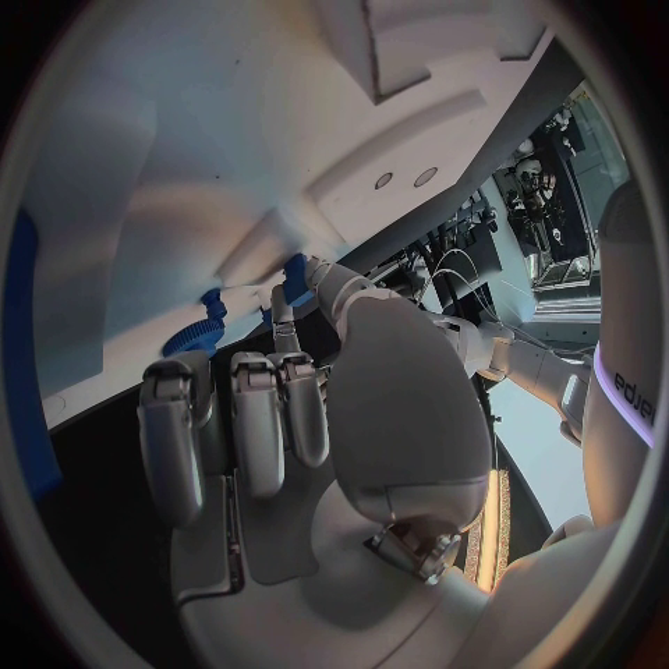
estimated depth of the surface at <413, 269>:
1.441 metres
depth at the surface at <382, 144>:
0.071 metres
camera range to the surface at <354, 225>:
0.139 metres
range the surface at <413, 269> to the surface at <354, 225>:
1.513 metres
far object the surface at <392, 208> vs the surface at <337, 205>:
the surface at <392, 208>
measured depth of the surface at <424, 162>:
0.092 metres
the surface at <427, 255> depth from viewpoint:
0.650 metres
